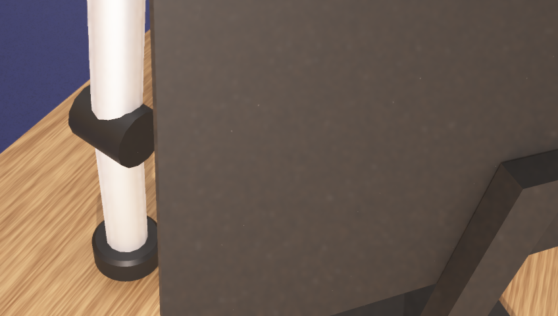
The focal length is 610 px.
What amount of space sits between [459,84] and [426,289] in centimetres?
37.8

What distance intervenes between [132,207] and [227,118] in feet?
1.04

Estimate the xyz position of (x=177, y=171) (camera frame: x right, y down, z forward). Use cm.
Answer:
(-5.2, 0.7, 31.4)

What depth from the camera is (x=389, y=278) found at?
497 mm

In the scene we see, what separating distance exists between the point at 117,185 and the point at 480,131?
12.89 inches

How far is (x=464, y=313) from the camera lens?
0.54 m

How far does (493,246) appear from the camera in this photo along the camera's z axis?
0.46 m

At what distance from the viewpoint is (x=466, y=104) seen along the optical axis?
0.37 meters

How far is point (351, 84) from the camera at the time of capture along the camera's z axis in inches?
12.49

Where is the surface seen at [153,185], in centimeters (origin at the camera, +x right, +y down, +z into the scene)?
(-15.3, 3.4, 74.8)

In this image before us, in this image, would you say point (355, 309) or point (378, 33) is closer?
point (378, 33)

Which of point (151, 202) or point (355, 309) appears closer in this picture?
point (355, 309)

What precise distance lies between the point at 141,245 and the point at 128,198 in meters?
0.08

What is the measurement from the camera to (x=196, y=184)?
1.070 ft

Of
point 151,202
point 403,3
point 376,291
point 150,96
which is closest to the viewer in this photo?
point 403,3

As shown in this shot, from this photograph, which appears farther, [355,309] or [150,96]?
[150,96]

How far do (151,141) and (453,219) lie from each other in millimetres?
263

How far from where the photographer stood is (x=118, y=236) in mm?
615

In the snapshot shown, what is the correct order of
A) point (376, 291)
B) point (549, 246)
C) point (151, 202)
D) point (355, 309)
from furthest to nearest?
point (151, 202)
point (355, 309)
point (549, 246)
point (376, 291)

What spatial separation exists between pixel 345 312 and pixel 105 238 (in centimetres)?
26.3

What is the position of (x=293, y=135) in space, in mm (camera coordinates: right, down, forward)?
(8, -12, 328)

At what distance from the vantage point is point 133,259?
0.63 meters

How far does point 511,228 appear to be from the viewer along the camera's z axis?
0.45m
